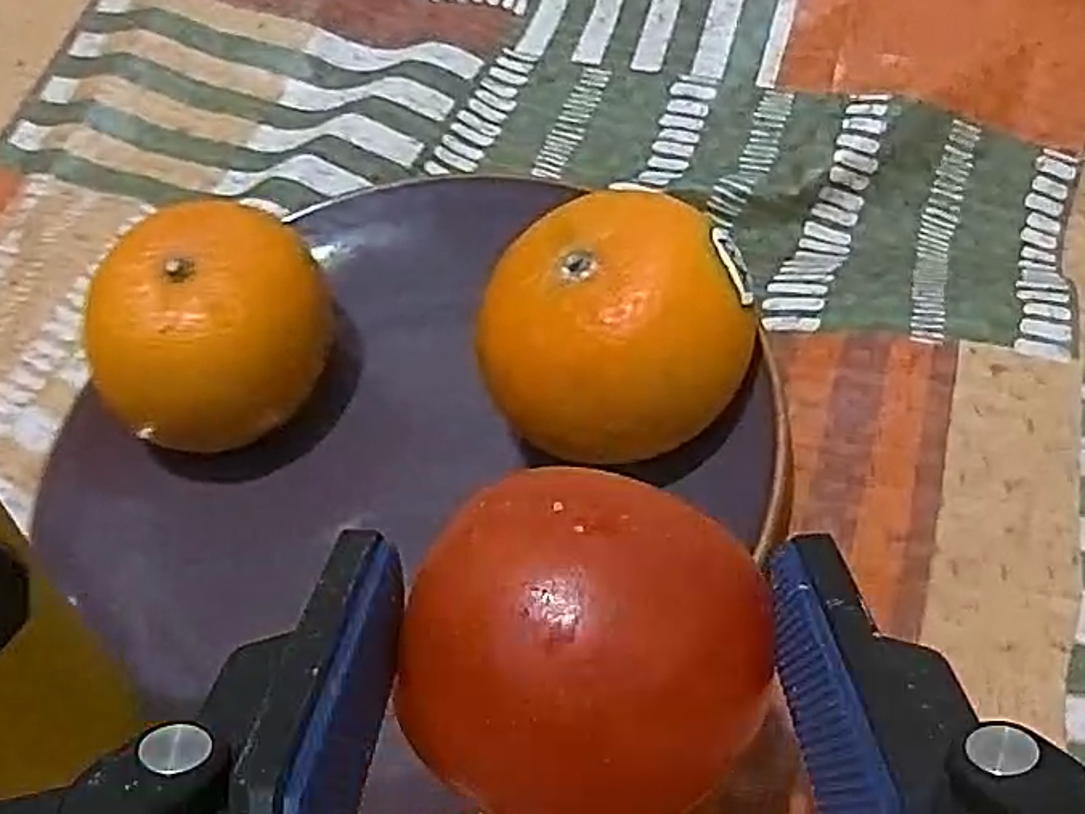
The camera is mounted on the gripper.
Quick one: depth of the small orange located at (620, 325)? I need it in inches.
roughly 8.2 in
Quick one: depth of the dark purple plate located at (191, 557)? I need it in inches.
roughly 9.2 in
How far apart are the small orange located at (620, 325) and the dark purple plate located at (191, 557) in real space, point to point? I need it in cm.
roughly 12.5 cm
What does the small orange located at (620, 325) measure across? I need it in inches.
roughly 2.4 in
